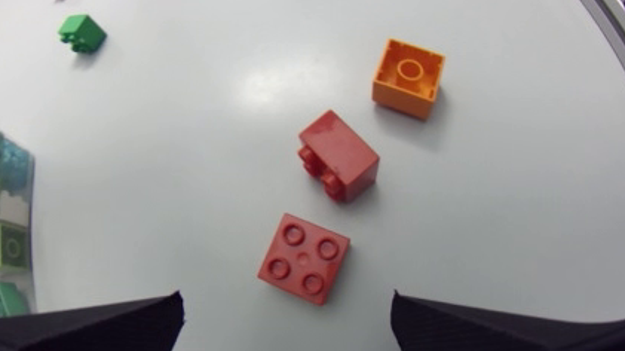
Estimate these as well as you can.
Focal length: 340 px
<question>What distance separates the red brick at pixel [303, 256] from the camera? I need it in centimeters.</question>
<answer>14.3 cm.</answer>
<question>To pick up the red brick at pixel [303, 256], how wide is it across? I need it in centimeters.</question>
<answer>3.2 cm.</answer>
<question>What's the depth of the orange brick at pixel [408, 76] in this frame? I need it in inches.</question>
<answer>6.2 in.</answer>
